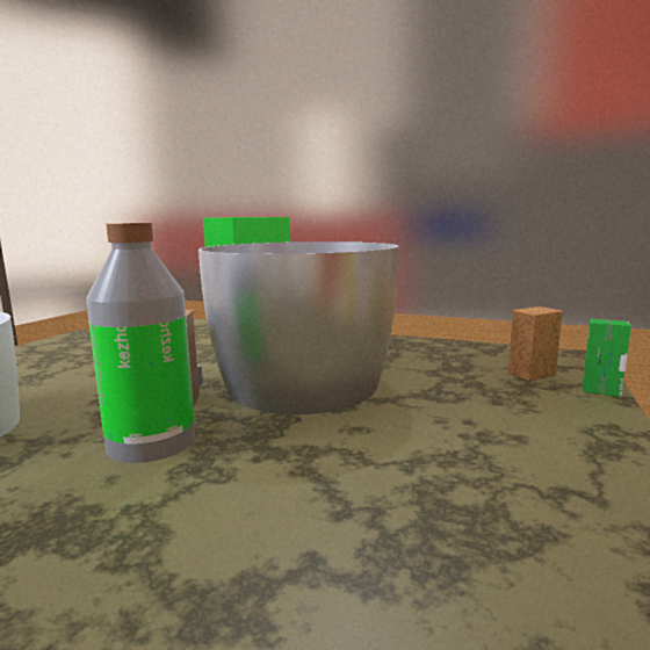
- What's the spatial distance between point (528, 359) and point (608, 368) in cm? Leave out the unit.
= 7.1
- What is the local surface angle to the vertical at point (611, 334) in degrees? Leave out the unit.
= 0
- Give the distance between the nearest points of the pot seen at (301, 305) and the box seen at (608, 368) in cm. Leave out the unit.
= 18.3
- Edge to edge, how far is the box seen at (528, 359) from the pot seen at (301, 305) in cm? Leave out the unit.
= 13.2
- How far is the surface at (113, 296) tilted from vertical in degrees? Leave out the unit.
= 30
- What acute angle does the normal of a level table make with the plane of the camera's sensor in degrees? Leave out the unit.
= 13
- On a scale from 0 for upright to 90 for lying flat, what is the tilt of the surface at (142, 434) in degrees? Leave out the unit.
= 0
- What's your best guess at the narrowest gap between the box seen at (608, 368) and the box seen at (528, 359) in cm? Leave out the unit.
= 3.5
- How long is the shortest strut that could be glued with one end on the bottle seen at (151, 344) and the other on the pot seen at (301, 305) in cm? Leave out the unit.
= 4.0
